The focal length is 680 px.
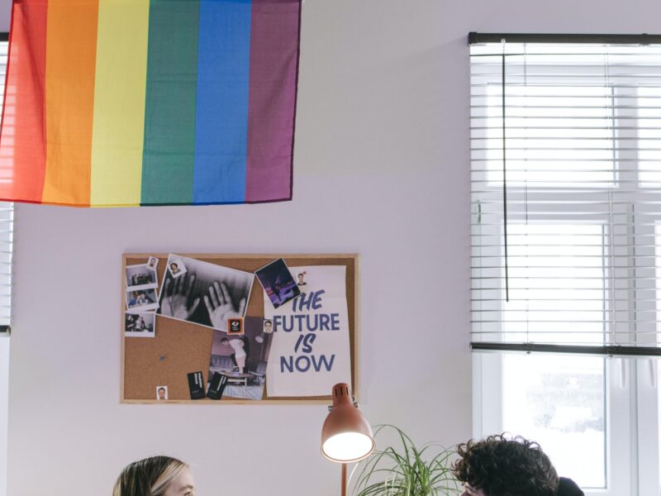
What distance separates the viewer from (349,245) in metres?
2.61

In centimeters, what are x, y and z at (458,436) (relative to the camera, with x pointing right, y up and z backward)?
(49, -72, -257)

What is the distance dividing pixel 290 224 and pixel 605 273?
4.06ft

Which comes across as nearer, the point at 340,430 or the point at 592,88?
the point at 340,430

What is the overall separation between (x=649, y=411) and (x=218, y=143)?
194 centimetres

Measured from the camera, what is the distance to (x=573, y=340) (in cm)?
261

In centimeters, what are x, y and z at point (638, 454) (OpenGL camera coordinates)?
(120, -80, -264)

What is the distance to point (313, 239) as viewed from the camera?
261 cm

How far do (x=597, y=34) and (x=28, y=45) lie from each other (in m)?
2.08

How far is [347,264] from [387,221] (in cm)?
23

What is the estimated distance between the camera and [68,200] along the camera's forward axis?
7.07 feet

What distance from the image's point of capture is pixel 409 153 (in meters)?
2.63

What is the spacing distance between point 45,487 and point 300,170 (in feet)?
5.00

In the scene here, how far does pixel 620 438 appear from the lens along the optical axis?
8.72 ft

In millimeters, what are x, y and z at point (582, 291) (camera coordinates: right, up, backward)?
(980, -168, -2629)

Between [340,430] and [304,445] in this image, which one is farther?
[304,445]

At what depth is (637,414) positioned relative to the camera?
105 inches

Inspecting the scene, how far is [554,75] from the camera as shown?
2655 mm

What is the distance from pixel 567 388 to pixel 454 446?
54 centimetres

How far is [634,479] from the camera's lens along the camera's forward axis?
264 centimetres
